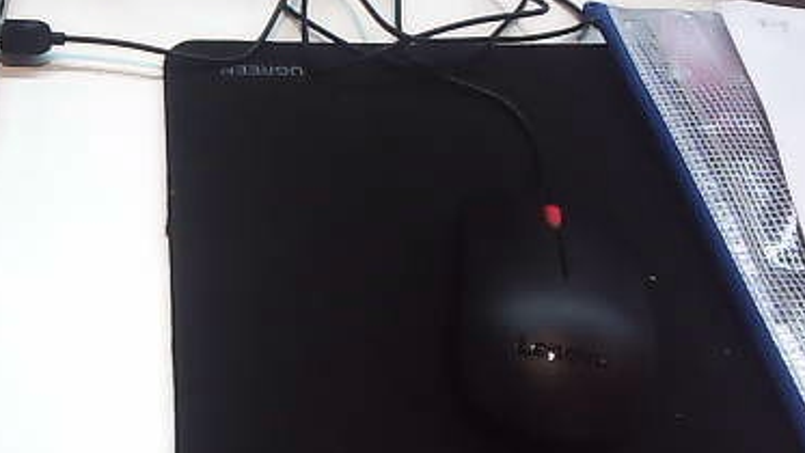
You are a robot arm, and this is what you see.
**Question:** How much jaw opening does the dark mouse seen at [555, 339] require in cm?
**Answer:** 5.9 cm

